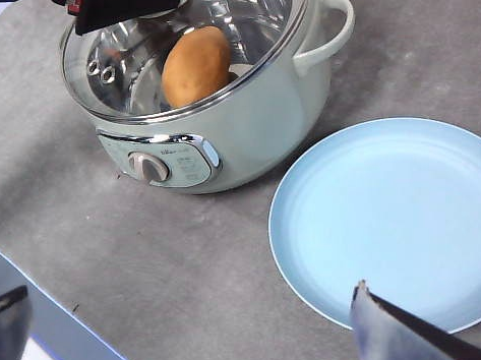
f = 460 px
### Picture this frame reflected across its horizontal center line. On which side of the potato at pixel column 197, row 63, left or right, does the lid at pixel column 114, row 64 land?
1: right 2: left
2

### If a tool sits on the left side of the lid in the camera's view and pushes it sideways, will the lid move away from the gripper?
1: no 2: yes
1

### Hit the knob from its left side, as seen in the image: would it move toward the picture's middle?
1: no 2: yes
2

